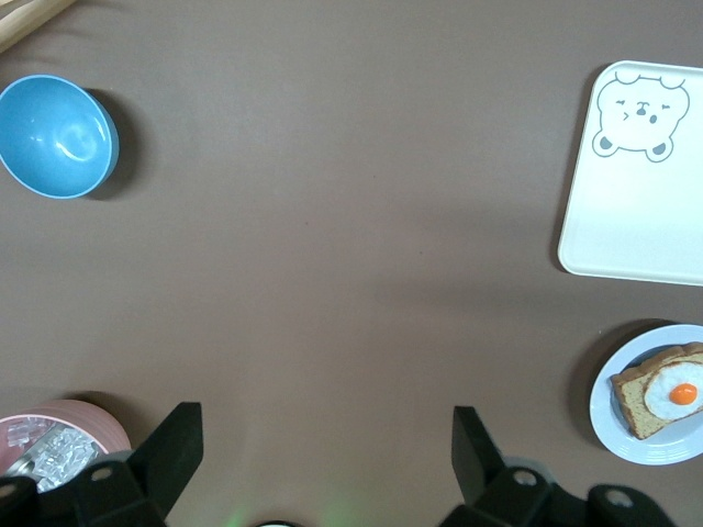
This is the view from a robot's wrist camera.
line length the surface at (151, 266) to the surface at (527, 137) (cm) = 52.1
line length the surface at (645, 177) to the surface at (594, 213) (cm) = 7.6
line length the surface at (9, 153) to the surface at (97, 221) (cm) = 11.6
